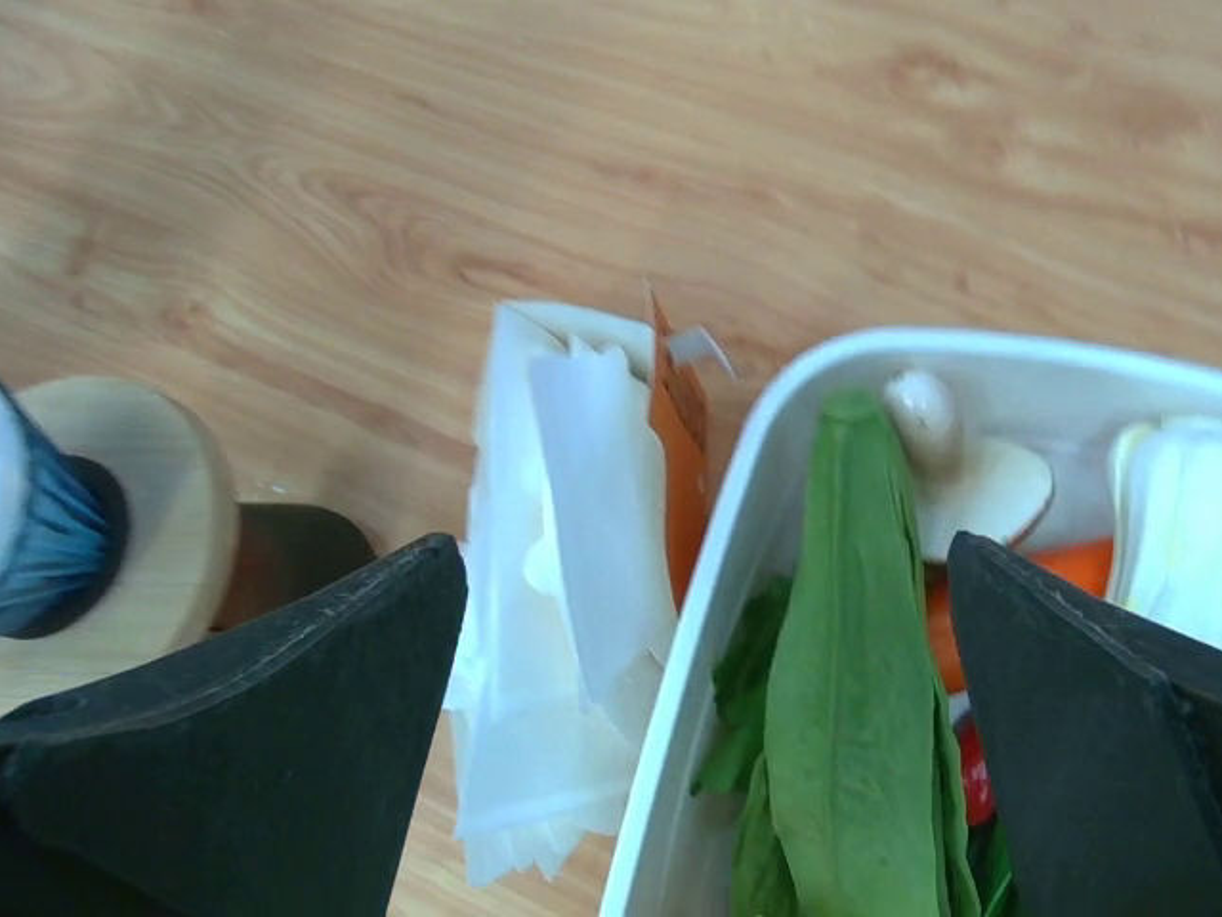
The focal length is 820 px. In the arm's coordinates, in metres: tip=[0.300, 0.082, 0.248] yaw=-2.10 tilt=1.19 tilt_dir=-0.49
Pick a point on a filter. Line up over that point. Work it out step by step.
Filter: pixel (16, 507)
Spot straight below the gripper: (746, 637)
Gap right in the picture ≈ -0.172 m
Gap up in the picture ≈ 0.021 m
Picture right, in the arm's axes = (cos(yaw), sin(yaw)) = (cos(-2.10), sin(-2.10)) = (-0.505, -0.863)
Picture up, in the arm's axes = (-sin(yaw), cos(yaw)) = (0.863, -0.505)
Move = gap right × picture right + gap up × picture up = -0.172 × (-0.505, -0.863) + 0.021 × (0.863, -0.505) = (0.105, 0.138) m
Target = tip + move = (0.300, 0.082) + (0.105, 0.138) = (0.405, 0.220) m
Length of the move = √(0.105² + 0.138²) = 0.173 m
Already lined up (within 0.02 m)? 0.173 ≥ 0.02, so no
